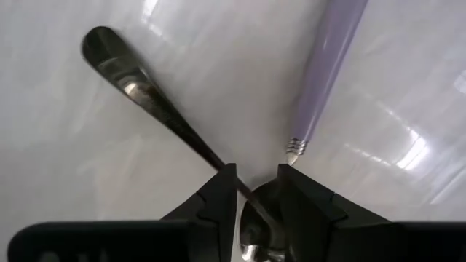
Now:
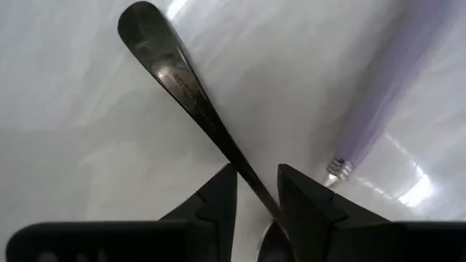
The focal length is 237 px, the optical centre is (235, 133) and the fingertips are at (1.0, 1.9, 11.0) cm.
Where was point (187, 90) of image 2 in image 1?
[154, 100]
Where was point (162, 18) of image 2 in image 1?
[121, 40]
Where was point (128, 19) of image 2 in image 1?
[90, 43]
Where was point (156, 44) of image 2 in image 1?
[120, 62]
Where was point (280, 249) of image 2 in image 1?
[255, 223]
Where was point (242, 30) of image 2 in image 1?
[196, 37]
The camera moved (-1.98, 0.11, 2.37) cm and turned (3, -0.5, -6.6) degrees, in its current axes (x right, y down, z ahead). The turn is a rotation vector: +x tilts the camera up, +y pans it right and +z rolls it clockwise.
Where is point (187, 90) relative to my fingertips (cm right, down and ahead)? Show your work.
In image 1: (154, 100)
Lens distortion: small
With the camera's turn undone = (154, 100) rotated by (-3, 0.5, 6.6) degrees = (160, 104)
Parallax in x = 160 - 187 = -27 px
Pixels from centre = 160 - 235 = -75 px
Depth = (focal length · move right - pixels from centre · move ahead) / parallax = (237 · (-1.98) - (-75) · 2.37) / (-27) = (-469.26 - (-177.75)) / (-27) = -291.51 / (-27) = 10.8 cm
Right of the camera = (x - centre x) · depth / focal length = (187 - 235) · 10.8 / 237 = -2.2 cm
Down from the camera = (y - centre y) · depth / focal length = (90 - 133) · 10.8 / 237 = -2.0 cm
Offset = (right, down, depth) - fingertips = (-2.2, -2.0, 10.8) - (1.0, 1.9, 11.0) = (-3.2, -3.9, -0.2) cm
Is that point where the fingertips would close? no
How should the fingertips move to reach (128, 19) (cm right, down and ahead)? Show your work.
In image 1: (90, 43)
Lens distortion: small
With the camera's turn undone = (90, 43) rotated by (-3, 0.5, 6.6) degrees = (106, 42)
Parallax in y = 42 - 19 = 23 px
Pixels from centre = 42 - 133 = -91 px
Depth = (focal length · move down - pixels from centre · move ahead) / parallax = (237 · 0.11 - (-91) · 2.37) / 23 = (26.07 - (-215.67)) / 23 = 241.74 / 23 = 10.5 cm
Right of the camera = (x - centre x) · depth / focal length = (128 - 235) · 10.5 / 237 = -4.7 cm
Down from the camera = (y - centre y) · depth / focal length = (19 - 133) · 10.5 / 237 = -5.1 cm
Offset = (right, down, depth) - fingertips = (-4.7, -5.1, 10.5) - (1.0, 1.9, 11.0) = (-5.7, -7.0, -0.5) cm
Is that point where the fingertips would close? no
